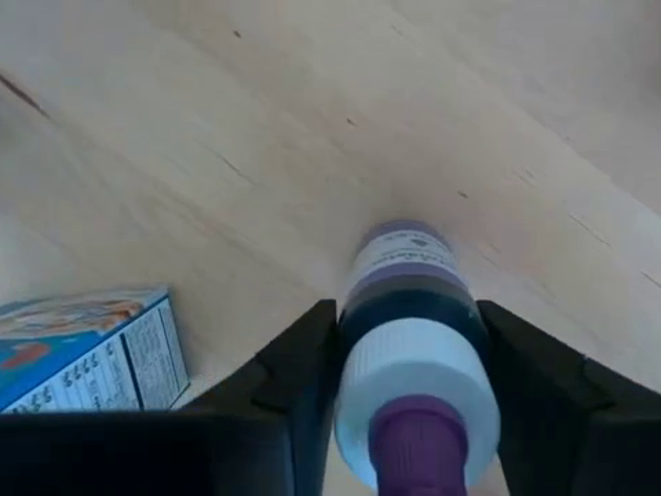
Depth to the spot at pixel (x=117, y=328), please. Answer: 14.3 cm
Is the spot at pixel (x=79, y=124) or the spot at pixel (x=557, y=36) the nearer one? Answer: the spot at pixel (x=557, y=36)
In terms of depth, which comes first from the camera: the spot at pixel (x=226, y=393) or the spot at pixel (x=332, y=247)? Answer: the spot at pixel (x=226, y=393)
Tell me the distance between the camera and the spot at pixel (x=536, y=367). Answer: 6.9 cm
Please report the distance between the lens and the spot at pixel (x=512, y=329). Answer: 8.4 cm
